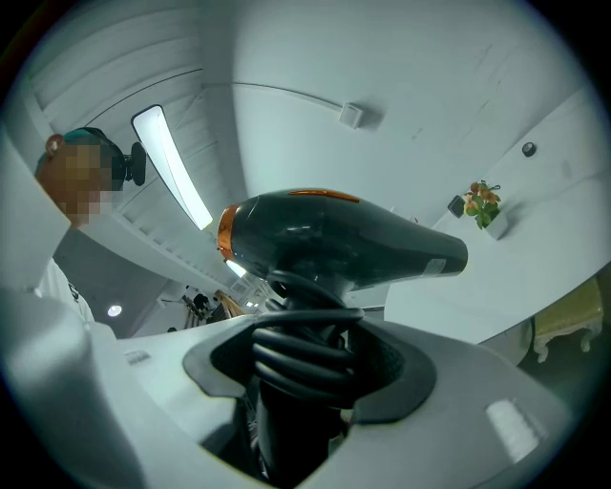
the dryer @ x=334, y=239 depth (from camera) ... 9 centimetres
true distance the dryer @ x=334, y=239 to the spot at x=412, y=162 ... 69 centimetres
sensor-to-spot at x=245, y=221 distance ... 10 centimetres
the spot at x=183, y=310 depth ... 348 centimetres
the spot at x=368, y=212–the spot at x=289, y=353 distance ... 10 centimetres
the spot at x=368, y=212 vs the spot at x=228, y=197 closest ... The spot at x=368, y=212
